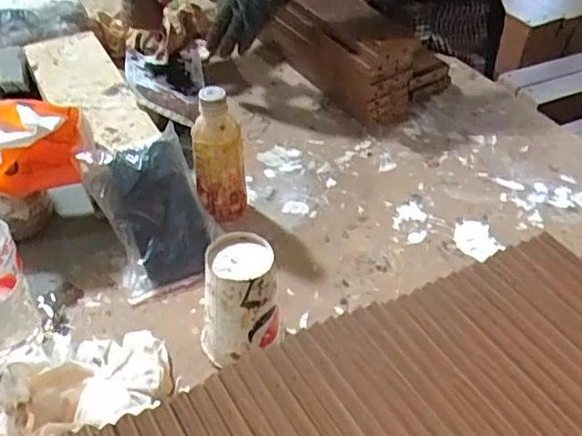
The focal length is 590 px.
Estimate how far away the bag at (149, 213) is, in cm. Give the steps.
Endpoints: (97, 146), (155, 296)
True size ~ 18.3 cm
Size in the image = sqrt((155 - 97)**2 + (296 - 146)**2) = 161 px
Depth = focal length * true size / size in the image = 590 * 18.3 / 161 = 67.1 cm
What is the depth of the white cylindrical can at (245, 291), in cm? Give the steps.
Endpoints: (229, 232), (235, 360)
True size ~ 12.2 cm
Size in the image = sqrt((235 - 229)**2 + (360 - 232)**2) = 128 px
Depth = focal length * true size / size in the image = 590 * 12.2 / 128 = 56.2 cm
